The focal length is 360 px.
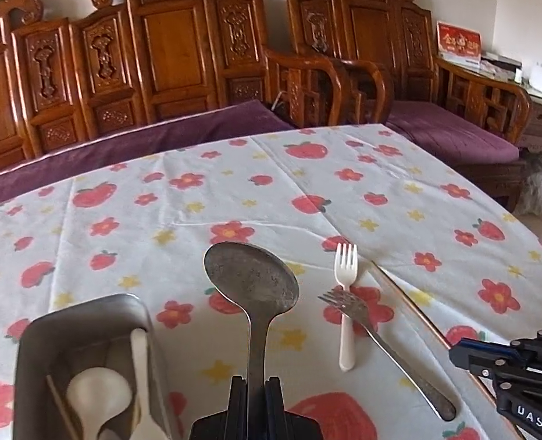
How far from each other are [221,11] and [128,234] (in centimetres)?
108.0

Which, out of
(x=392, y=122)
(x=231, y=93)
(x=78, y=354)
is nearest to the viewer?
(x=78, y=354)

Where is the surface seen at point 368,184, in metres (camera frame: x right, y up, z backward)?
(0.153, 0.060, -0.551)

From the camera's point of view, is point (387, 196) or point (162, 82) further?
point (162, 82)

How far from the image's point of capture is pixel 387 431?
0.229m

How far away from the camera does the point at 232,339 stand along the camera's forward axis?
0.308 m

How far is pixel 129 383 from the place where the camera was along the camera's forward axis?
0.863 ft

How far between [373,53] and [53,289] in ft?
4.814

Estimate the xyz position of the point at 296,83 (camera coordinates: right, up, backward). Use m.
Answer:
(0.079, 0.426, -1.053)

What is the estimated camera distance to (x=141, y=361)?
27.2 cm

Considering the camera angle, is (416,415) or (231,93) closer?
(416,415)

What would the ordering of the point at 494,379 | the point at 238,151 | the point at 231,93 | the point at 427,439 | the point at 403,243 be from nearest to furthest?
the point at 494,379
the point at 427,439
the point at 403,243
the point at 238,151
the point at 231,93

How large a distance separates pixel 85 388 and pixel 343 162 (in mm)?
529

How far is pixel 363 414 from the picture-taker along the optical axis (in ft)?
0.797

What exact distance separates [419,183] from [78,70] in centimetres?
115.9

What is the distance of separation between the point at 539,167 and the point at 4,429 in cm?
202.2

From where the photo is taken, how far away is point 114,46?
3.587 ft

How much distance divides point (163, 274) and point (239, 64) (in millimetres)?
1089

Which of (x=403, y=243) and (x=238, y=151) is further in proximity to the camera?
(x=238, y=151)

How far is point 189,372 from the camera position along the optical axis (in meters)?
0.278

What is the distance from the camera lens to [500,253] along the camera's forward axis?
416 mm

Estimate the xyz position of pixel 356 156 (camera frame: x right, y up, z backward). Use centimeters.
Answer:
(15.5, 12.0, -64.1)

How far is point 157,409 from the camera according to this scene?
24.4 cm
